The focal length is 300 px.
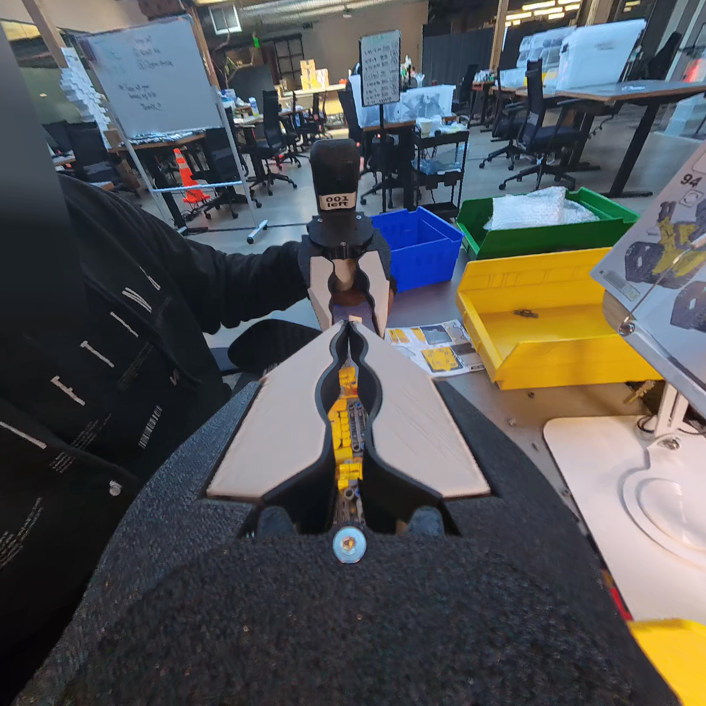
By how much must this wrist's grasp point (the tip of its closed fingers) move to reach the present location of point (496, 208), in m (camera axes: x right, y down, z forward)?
(0.331, -0.319, 0.529)

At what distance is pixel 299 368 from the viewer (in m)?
0.101

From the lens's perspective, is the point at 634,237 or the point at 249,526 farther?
the point at 634,237

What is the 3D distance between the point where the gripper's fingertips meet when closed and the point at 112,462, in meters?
0.279

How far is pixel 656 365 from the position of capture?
224mm

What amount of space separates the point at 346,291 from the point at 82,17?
731.0 centimetres

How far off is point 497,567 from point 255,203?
4.400 metres

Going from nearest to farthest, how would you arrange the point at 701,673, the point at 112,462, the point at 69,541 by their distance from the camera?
the point at 701,673 < the point at 69,541 < the point at 112,462

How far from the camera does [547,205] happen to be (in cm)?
63.9

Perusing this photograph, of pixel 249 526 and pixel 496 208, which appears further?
pixel 496 208

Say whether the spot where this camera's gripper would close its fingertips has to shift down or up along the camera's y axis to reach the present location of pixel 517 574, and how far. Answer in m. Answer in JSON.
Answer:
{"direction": "down", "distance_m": 0.050}

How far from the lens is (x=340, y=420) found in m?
0.295

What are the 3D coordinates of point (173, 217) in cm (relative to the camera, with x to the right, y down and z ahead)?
(-195.8, -147.4, 322.3)

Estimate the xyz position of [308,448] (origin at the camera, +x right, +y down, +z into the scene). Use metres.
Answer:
(-0.011, 0.024, 0.073)

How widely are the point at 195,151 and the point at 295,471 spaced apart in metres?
4.227

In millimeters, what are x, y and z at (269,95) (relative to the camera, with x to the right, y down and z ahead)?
(-999, -3084, 3552)

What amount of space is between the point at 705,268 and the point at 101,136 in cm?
493.3

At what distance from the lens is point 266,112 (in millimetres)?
3652

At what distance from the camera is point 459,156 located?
8.139ft

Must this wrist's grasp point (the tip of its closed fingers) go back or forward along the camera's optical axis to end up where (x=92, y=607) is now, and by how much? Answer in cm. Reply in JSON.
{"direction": "back", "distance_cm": 10.5}

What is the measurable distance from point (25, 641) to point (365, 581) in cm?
35.9

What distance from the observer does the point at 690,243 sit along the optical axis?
23.8cm

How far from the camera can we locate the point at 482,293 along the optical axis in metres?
0.526

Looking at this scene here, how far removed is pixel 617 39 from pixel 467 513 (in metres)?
4.629

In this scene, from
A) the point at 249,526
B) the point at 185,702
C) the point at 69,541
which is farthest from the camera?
the point at 69,541

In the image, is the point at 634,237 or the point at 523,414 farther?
the point at 523,414

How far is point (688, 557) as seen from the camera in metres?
0.256
